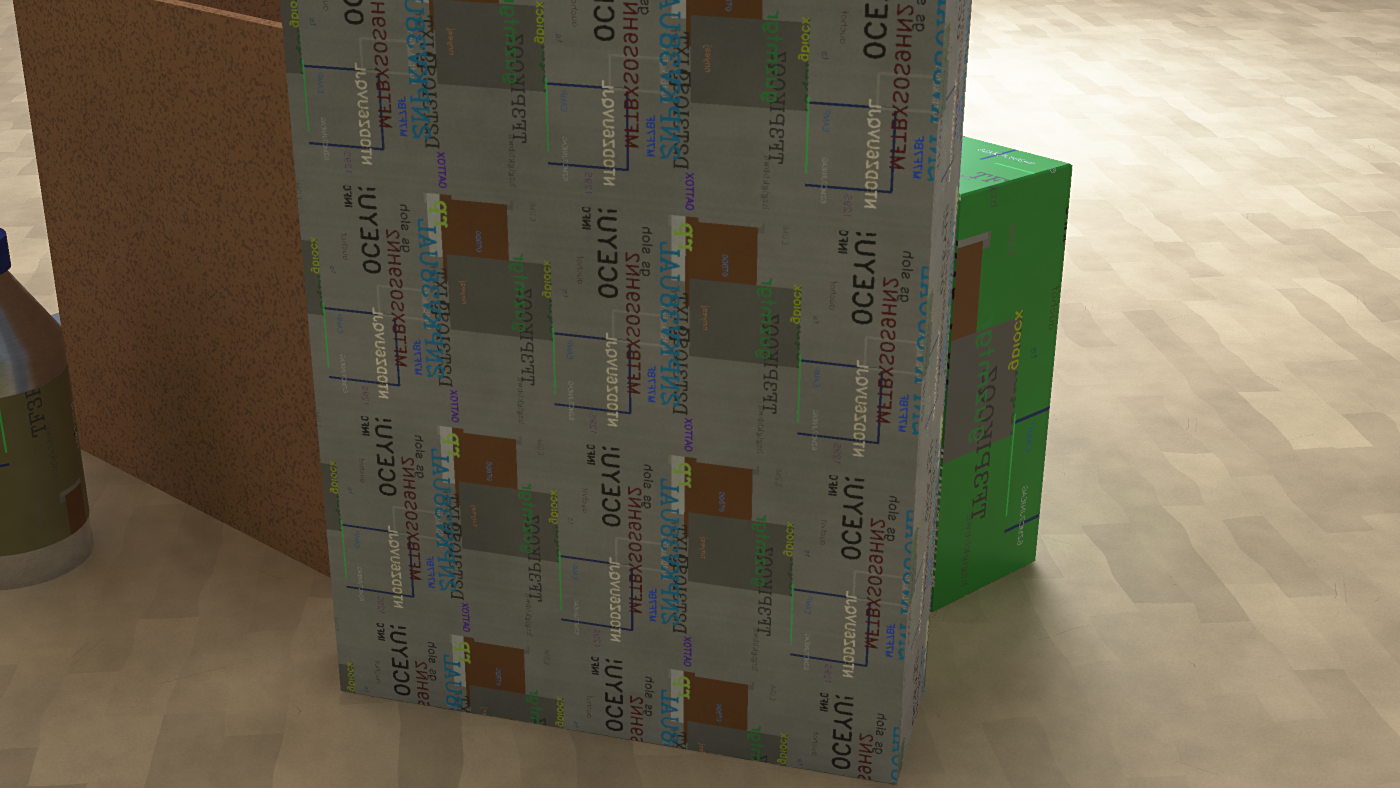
point (35, 351) camera distance = 26.0 inches
closer to viewer point (1012, 338) vs point (640, 494) = point (640, 494)
camera range to point (333, 502) = 23.1 inches
direct distance point (333, 502)–point (1012, 338) = 10.1 inches
point (602, 451) to point (640, 494) straight line = 0.7 inches
point (514, 663) observed depth = 23.3 inches
dist point (35, 351) to point (514, 663) = 9.0 inches
